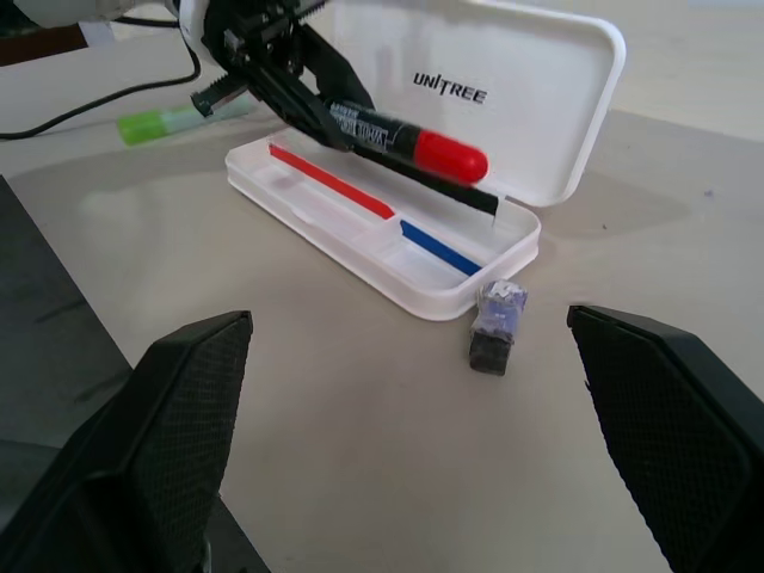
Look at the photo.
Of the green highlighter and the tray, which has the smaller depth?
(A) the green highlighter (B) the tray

B

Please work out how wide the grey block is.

16 millimetres

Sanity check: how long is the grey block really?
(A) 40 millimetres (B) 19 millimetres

A

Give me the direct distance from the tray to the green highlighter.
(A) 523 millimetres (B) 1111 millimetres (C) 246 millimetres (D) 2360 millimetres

C

